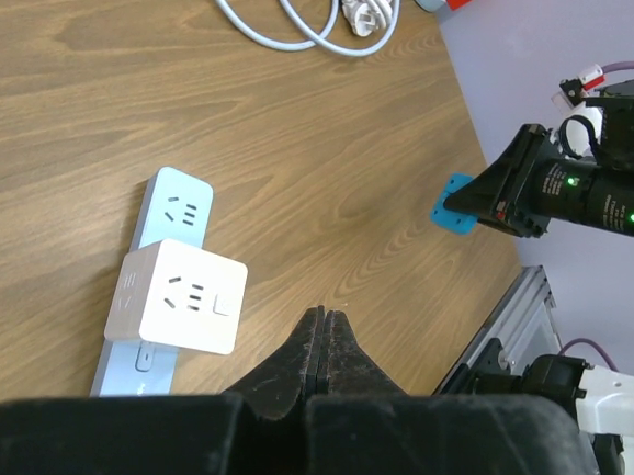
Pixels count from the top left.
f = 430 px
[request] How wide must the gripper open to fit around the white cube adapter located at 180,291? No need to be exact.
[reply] roughly 78 mm
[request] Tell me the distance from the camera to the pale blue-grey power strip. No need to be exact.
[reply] roughly 311 mm
